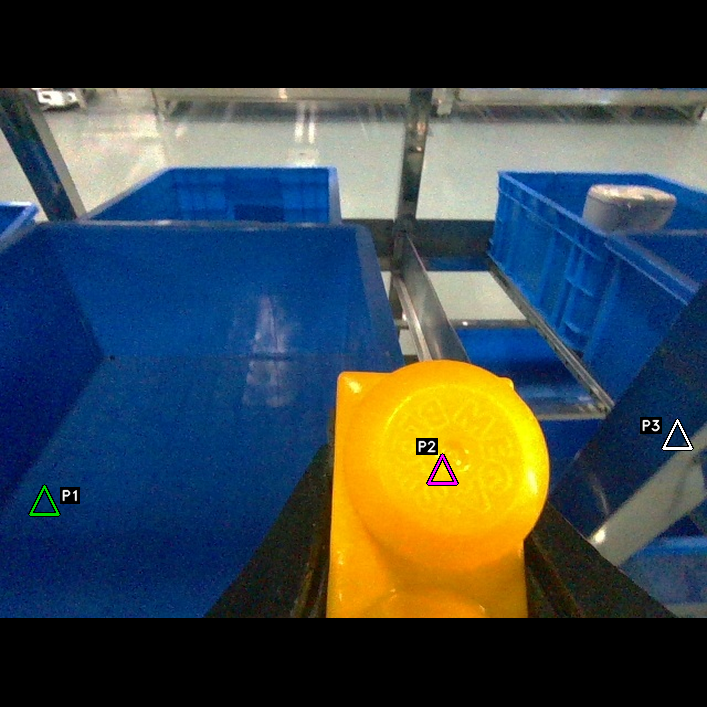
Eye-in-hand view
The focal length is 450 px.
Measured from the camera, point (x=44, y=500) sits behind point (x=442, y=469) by 33 cm.
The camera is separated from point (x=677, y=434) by 17 cm.
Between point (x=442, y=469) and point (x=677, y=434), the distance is 16 cm.
